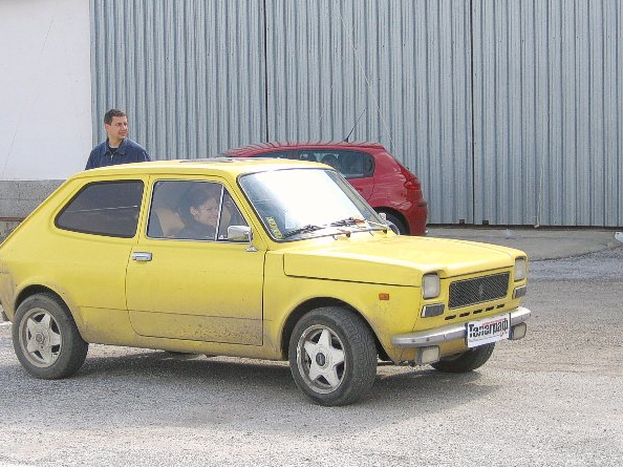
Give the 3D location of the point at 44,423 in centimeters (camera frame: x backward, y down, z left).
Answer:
(-736, 111, 156)

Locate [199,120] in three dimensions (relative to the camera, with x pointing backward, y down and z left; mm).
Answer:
(-22953, -2064, 2036)

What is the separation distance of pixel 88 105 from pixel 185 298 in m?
16.6

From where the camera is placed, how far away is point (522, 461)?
626 centimetres

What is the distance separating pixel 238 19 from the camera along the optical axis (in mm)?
22384

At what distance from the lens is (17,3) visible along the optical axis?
2478cm

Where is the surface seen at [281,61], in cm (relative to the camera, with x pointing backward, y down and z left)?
(-2197, -300, 52)

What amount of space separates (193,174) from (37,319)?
5.15 feet

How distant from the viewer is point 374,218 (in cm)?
883

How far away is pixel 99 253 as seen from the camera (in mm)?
8626

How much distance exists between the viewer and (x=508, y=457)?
20.8 ft

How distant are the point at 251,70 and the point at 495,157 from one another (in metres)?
4.88

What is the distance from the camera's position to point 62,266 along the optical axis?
8.72 metres

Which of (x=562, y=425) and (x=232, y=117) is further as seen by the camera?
(x=232, y=117)

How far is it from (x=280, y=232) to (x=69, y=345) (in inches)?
70.0

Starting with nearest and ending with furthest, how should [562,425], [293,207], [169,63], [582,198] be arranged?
[562,425] < [293,207] < [582,198] < [169,63]

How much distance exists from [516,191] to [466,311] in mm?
12363

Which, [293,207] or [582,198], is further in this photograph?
[582,198]

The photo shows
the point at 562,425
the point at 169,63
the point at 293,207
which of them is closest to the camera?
the point at 562,425

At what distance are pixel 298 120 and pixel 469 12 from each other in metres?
3.61

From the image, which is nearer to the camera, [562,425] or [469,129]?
[562,425]

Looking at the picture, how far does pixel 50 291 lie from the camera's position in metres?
8.88

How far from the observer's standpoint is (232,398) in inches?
315
